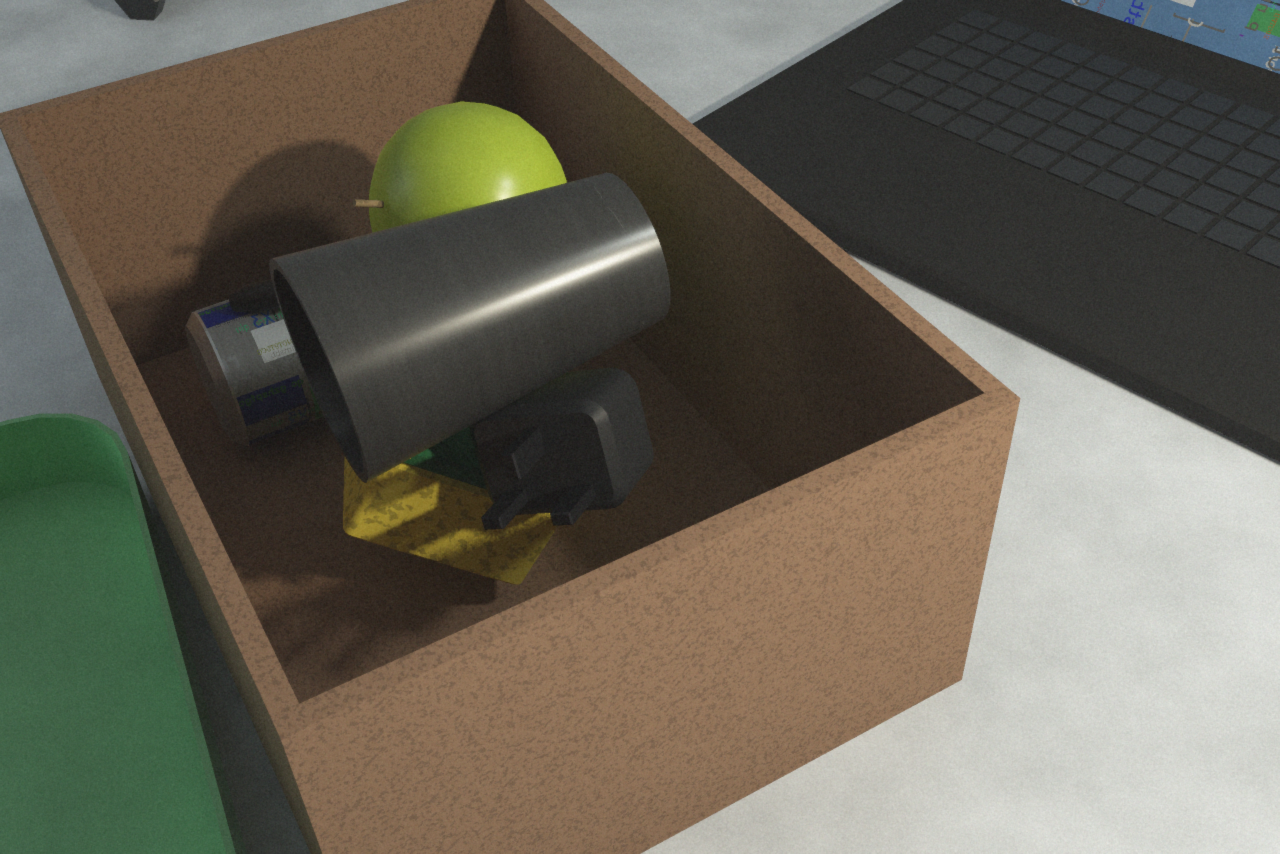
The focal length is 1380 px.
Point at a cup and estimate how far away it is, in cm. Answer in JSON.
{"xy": [466, 311], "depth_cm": 36.3}
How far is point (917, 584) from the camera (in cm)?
38.7
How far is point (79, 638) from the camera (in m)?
0.459
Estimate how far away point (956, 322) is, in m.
0.570
